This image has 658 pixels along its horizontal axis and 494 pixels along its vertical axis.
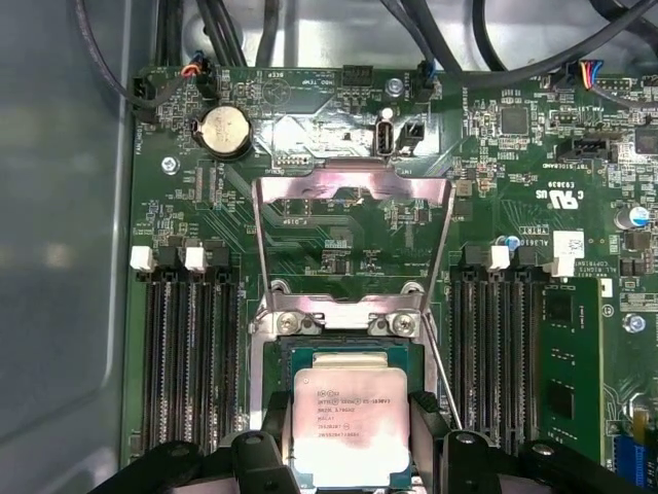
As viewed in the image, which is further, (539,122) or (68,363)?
(539,122)

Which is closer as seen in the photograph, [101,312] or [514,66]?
[101,312]

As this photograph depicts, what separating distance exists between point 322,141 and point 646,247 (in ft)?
0.470

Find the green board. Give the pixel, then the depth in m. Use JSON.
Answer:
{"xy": [514, 175], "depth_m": 0.173}

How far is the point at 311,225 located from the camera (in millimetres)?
171

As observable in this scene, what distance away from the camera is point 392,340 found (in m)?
0.164

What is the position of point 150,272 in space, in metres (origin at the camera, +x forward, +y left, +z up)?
(0.156, 0.067, -0.008)

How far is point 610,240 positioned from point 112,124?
210mm

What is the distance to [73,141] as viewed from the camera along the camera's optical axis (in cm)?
13.7

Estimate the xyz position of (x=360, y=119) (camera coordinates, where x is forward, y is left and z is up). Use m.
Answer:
(0.174, -0.014, 0.056)

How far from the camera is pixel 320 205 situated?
0.171 m

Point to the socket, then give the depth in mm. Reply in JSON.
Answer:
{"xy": [343, 321], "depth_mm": 163}

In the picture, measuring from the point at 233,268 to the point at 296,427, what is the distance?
6.7cm

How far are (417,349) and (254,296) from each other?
70 mm

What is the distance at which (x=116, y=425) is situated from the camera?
0.163 meters

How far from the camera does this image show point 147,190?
0.562 ft

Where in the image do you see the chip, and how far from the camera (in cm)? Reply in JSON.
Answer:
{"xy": [352, 427], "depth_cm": 15.3}

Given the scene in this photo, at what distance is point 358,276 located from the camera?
16.9 centimetres

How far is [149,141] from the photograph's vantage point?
6.80 inches

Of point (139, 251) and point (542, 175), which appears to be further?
point (542, 175)
